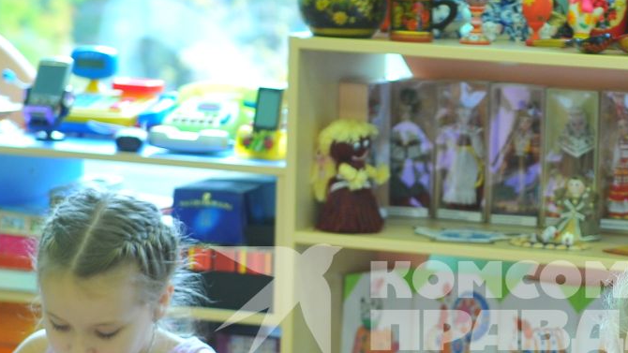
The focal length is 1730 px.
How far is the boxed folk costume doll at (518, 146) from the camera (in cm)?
297.9
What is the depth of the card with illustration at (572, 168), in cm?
291.6
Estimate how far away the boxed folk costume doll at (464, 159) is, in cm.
299.8
